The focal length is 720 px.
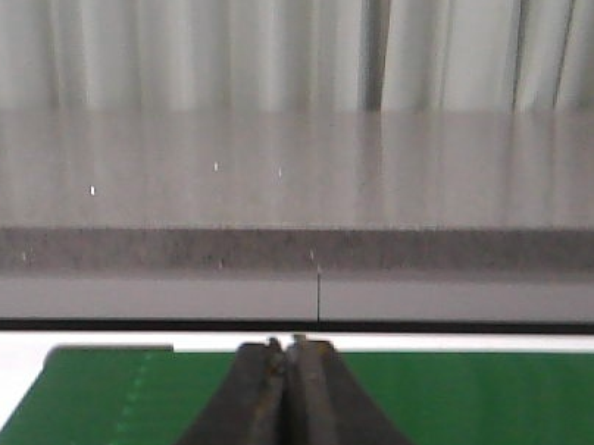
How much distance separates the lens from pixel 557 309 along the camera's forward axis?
630 millimetres

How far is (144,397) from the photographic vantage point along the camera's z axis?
401mm

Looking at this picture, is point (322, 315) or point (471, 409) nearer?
point (471, 409)

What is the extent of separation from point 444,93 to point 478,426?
69.2cm

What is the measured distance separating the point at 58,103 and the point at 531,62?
65.9 cm

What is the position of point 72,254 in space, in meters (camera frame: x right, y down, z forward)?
(-0.189, 0.027, 0.604)

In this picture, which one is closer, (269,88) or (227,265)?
(227,265)

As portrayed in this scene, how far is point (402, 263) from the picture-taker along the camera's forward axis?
1.975 feet

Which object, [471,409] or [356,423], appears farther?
[471,409]

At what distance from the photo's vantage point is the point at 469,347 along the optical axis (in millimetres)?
610

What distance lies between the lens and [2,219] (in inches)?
23.86

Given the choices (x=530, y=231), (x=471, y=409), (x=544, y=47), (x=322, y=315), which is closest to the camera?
(x=471, y=409)

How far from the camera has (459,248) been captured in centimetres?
59.5

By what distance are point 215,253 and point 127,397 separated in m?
0.22

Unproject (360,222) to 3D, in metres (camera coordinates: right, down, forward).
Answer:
(0.054, 0.000, 0.605)

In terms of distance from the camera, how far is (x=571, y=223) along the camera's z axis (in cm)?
60.0

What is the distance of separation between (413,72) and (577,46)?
8.66 inches

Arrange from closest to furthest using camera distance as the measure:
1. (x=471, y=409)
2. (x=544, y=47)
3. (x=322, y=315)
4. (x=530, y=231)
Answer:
(x=471, y=409) < (x=530, y=231) < (x=322, y=315) < (x=544, y=47)

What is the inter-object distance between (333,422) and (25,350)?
55.8cm

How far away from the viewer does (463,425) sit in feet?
1.23

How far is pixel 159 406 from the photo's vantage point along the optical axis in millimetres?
393

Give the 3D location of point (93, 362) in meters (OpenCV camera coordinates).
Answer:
(-0.124, 0.085, 0.438)

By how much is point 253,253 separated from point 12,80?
59.3 centimetres
